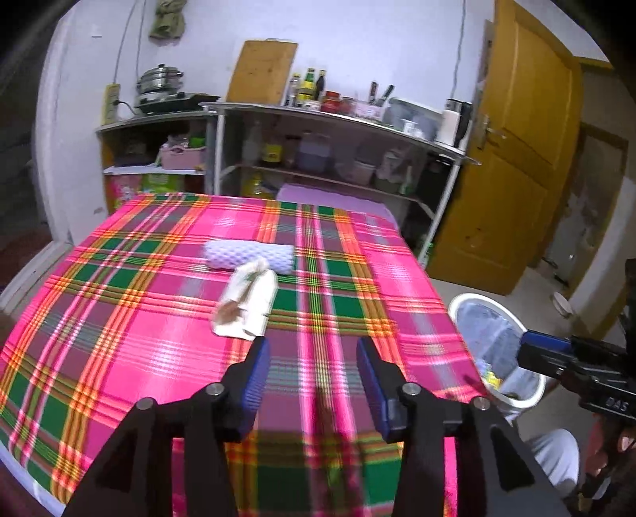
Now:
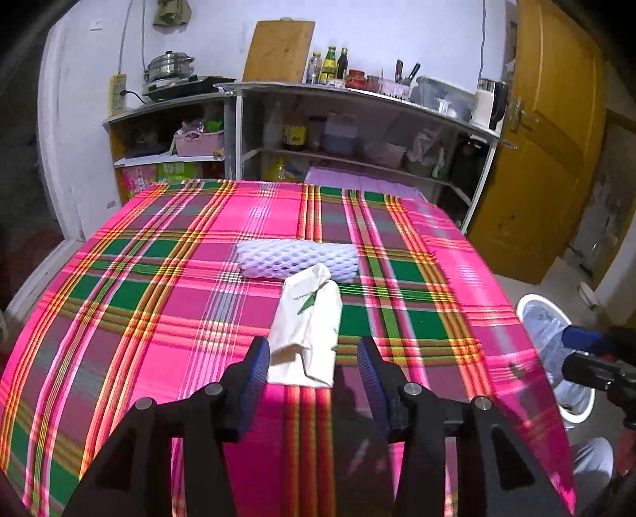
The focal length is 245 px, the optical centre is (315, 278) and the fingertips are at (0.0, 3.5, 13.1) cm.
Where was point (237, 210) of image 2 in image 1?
[210, 219]
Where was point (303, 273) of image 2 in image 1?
[249, 264]
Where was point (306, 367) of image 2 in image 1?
[243, 325]
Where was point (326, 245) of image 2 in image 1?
[270, 245]
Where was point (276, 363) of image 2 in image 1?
[224, 322]
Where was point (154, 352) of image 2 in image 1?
[140, 316]
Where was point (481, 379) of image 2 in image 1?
[392, 350]
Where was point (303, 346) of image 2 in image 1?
[242, 310]
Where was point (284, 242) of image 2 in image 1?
[240, 243]
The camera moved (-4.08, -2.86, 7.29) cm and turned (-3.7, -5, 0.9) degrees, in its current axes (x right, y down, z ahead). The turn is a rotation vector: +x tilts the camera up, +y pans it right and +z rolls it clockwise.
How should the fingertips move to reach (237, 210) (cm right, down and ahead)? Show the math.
In image 1: (210, 219)
Lens distortion: small
Corrected for the turn = (210, 219) rotated by (3.7, 5, -0.9) degrees = (232, 206)
Disparity in x = 232 - 237 = -5 px, too small to triangulate
Depth ≈ 32.5 cm
Right of the camera ≈ -11.0 cm
Down from the camera ≈ -9.6 cm
Offset = (right, down, depth) - fingertips = (-11.0, -9.6, 32.5) - (0.0, 3.5, 13.1) = (-11.0, -13.1, 19.4) cm
Between the fingers? no
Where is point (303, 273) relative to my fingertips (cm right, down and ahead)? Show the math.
In image 1: (249, 264)
Lens distortion: too large to triangulate
Depth ≈ 19.6 cm
Right of the camera = (x - centre x) × depth / focal length = (303 - 315) × 19.6 / 245 = -1.0 cm
Down from the camera = (y - centre y) × depth / focal length = (273 - 278) × 19.6 / 245 = -0.4 cm
Offset = (right, down, depth) - fingertips = (-1.0, -0.4, 19.6) - (0.0, 3.5, 13.1) = (-1.0, -3.9, 6.5) cm
Between the fingers? no
